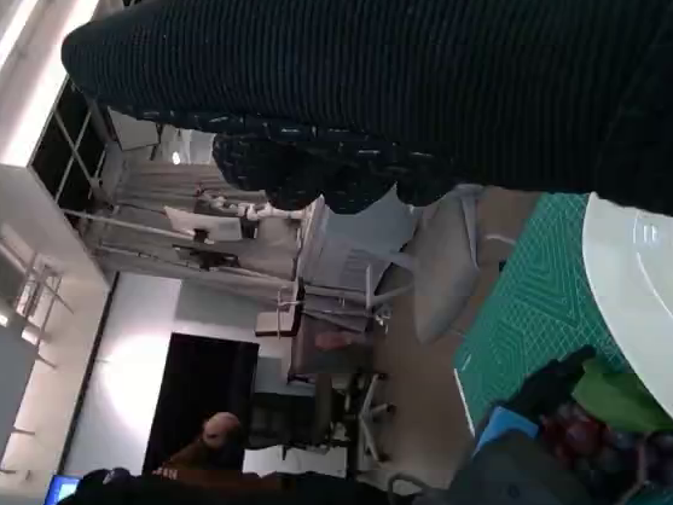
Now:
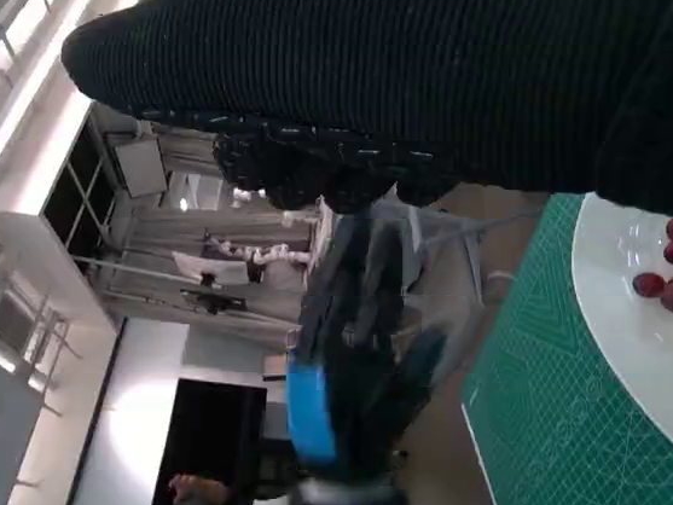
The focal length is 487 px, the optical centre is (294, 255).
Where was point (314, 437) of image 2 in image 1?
moved
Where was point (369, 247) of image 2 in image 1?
moved
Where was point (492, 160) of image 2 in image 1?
on the gripper
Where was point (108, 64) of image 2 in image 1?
on the gripper
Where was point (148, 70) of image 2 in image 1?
on the gripper
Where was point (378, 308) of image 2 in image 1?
moved
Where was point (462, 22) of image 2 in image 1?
on the gripper
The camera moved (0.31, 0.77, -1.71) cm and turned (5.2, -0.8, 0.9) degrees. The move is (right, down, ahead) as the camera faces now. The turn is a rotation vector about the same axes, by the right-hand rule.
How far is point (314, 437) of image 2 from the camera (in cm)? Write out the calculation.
Match in image 1: it moved, so can't triangulate
Depth ≈ 16.4 cm
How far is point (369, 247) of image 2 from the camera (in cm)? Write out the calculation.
Match in image 1: it moved, so can't triangulate
Depth ≈ 18.3 cm
